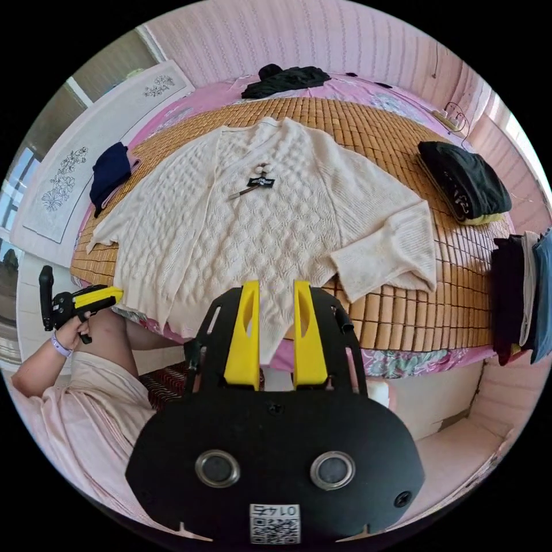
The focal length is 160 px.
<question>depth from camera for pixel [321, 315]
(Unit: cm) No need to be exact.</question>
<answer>The camera is 9cm from pixel [321, 315].</answer>
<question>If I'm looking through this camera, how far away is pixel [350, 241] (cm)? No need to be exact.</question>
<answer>19cm.</answer>
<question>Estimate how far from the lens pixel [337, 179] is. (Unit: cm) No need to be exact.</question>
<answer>21cm from the camera.</answer>
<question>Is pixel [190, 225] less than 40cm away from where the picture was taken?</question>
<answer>yep</answer>
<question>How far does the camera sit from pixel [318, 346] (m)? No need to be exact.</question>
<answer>About 0.07m.</answer>
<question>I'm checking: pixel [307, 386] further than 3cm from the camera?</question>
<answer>yep</answer>
